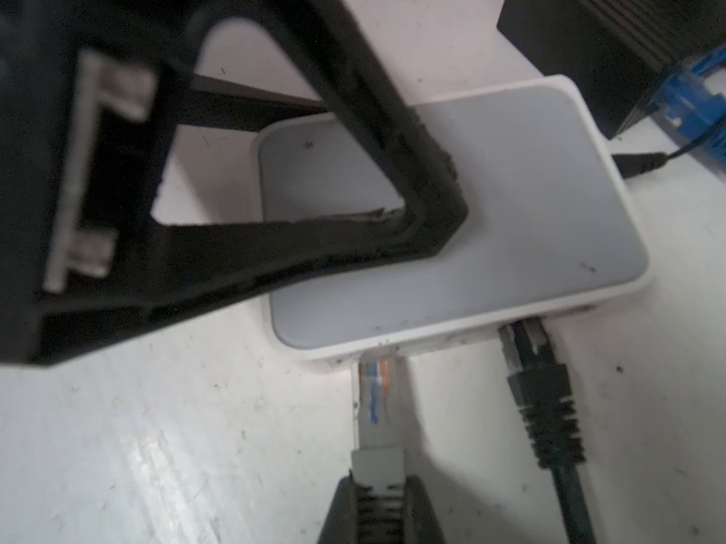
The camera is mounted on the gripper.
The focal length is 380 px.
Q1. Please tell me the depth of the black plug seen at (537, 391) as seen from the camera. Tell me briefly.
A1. About 9.3 cm.

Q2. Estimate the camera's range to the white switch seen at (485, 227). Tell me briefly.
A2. Somewhere near 10.2 cm.

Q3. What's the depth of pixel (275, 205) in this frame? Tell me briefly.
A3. 10.7 cm or so.

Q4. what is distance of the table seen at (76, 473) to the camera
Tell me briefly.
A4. Somewhere near 10.5 cm.

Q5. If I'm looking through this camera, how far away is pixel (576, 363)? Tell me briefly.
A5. I'd say 10.8 cm.

